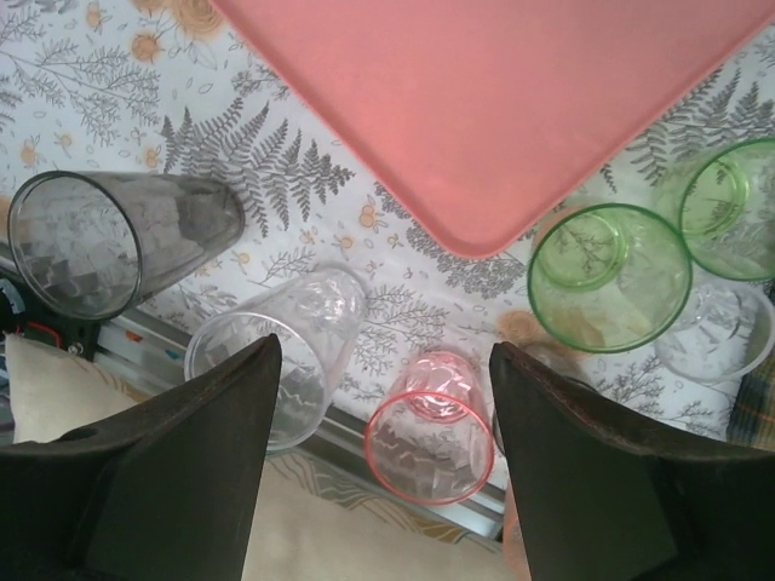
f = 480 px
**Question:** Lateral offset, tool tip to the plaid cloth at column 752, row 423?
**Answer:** right 0.252 meters

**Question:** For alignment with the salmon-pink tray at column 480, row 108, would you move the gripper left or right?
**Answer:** right

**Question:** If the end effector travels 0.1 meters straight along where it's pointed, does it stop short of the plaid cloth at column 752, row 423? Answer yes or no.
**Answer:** no

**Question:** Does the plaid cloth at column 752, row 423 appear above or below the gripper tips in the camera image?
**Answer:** below

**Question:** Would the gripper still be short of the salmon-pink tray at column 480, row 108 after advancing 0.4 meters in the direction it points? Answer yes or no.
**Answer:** no

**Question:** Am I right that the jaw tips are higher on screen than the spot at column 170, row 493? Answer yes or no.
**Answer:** yes

